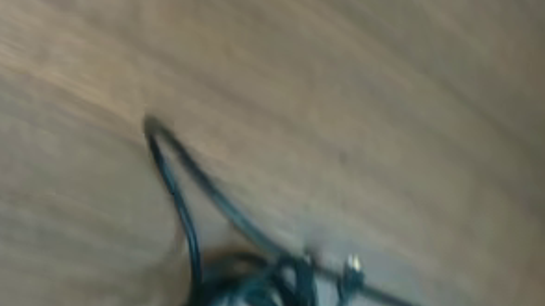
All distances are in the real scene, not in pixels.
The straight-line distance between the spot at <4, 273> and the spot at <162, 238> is 3.6 inches.
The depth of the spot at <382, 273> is 18.5 inches.
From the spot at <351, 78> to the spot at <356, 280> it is 6.1 inches.
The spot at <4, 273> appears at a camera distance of 12.7 inches.
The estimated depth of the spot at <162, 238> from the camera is 14.6 inches.
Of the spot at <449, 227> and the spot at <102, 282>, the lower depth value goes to the spot at <102, 282>.
